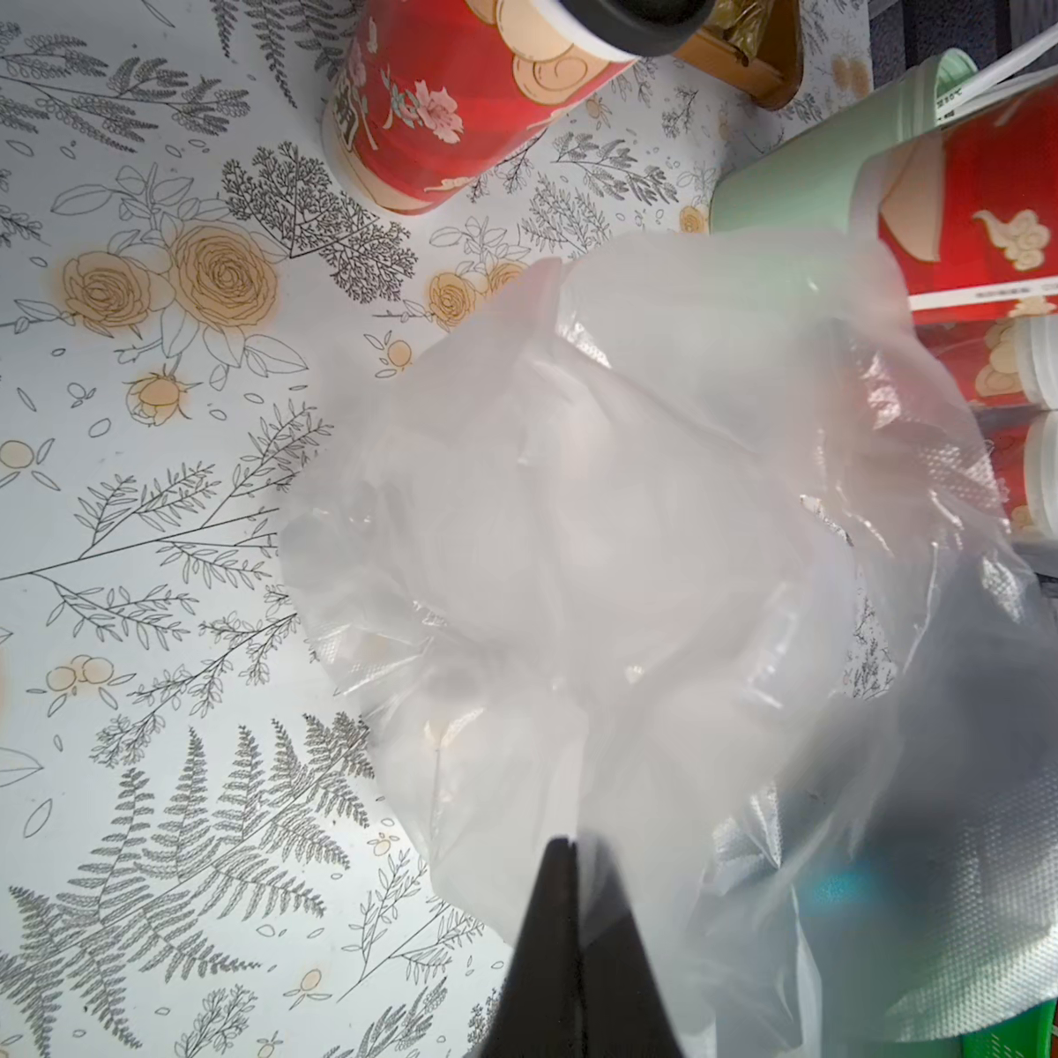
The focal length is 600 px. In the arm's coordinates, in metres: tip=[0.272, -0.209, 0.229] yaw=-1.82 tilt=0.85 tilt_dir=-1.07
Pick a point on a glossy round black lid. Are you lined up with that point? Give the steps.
Glossy round black lid: at (657, 34)
Going straight down, the gripper lands at: (258, 679)
Error right in the image: about 0.057 m
Error up in the image: about 0.186 m
Image right, in the arm's axes = (cos(yaw), sin(yaw)) = (cos(-1.82), sin(-1.82)) = (-0.247, -0.969)
Image up, in the arm's axes = (-sin(yaw), cos(yaw)) = (0.969, -0.247)
Move = error right * image right + error up * image up = 0.057 * (-0.247, -0.969) + 0.186 * (0.969, -0.247) = (0.166, -0.101) m
New position = tip + move = (0.272, -0.209) + (0.166, -0.101) = (0.438, -0.310) m
Length of the move = sqrt(0.166^2 + (-0.101)^2) = 0.194 m
Lined up (within 0.02 m)? 0.194 >= 0.02, so no
